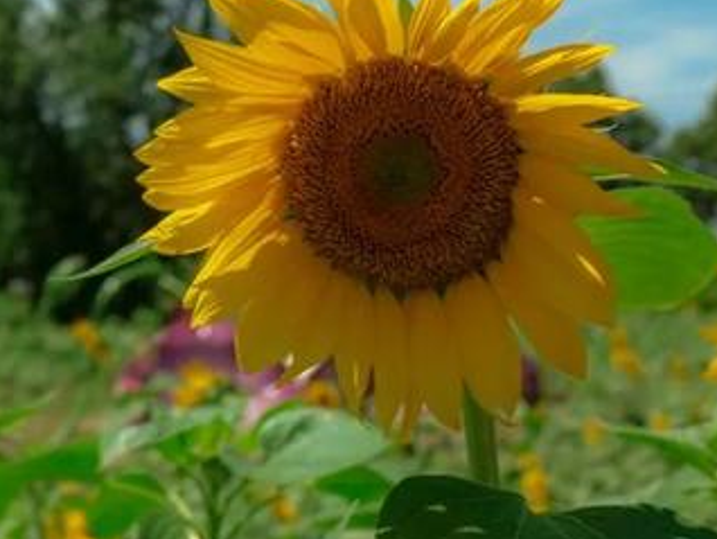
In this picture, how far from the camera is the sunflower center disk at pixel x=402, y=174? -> Its depth is about 109.7 cm.
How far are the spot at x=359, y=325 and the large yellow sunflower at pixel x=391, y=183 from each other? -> It's about 7.1 cm.
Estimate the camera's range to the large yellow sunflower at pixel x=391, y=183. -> Close to 109.7 cm.
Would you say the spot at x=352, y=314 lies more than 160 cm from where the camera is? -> No.
